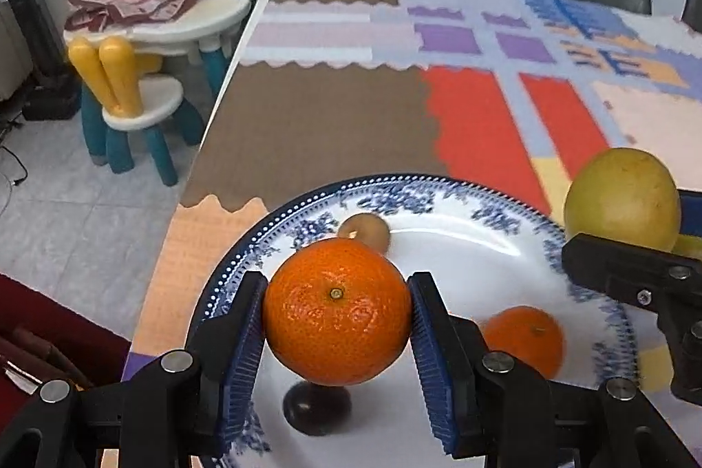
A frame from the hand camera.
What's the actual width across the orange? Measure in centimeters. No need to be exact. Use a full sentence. The orange is approximately 4 cm in width.
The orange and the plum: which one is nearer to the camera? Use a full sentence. Weighing the orange against the plum for camera distance, the nearer is the orange.
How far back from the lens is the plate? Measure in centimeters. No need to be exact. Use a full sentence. The distance from the camera to the plate is 21 cm.
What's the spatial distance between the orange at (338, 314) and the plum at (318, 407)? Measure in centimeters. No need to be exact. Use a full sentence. From the orange to the plum it is 8 cm.
